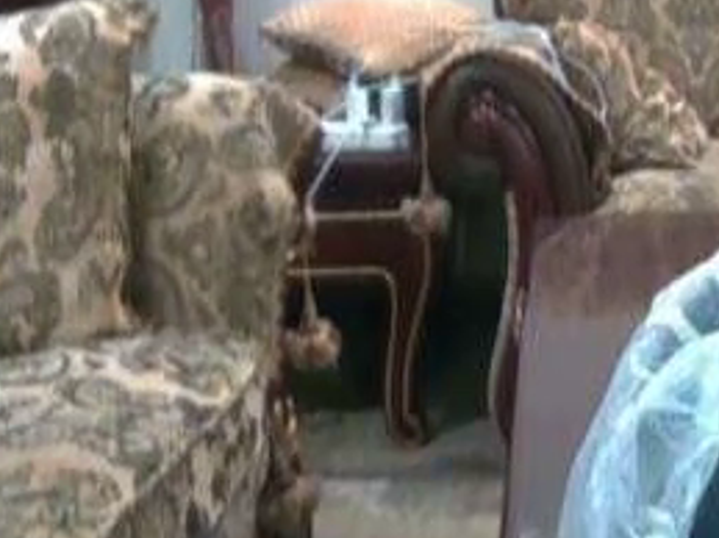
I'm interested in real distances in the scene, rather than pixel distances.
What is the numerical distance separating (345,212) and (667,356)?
1819 millimetres

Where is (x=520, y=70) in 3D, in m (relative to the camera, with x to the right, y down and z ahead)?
(0.327, -0.301, 1.805)

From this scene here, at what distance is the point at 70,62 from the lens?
4.434ft

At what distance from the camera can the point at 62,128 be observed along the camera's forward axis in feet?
4.349

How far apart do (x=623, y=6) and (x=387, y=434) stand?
102.5cm

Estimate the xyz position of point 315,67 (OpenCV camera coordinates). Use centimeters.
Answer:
(-9.6, -37.6, 234.8)

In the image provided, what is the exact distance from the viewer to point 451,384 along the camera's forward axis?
2.099m

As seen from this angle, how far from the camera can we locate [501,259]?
1932 mm

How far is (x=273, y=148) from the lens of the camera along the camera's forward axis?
1412 millimetres

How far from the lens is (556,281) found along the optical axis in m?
1.110

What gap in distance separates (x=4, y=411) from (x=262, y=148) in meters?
0.478

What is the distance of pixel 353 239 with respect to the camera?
2031mm

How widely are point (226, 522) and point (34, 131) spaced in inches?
19.36

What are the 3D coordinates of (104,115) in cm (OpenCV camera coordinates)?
(-33.7, -15.7, 134.7)

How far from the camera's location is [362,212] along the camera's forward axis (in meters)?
2.010

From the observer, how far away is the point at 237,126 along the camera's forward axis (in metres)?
1.409

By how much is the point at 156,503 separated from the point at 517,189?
3.441 ft

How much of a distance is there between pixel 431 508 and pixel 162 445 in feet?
3.099
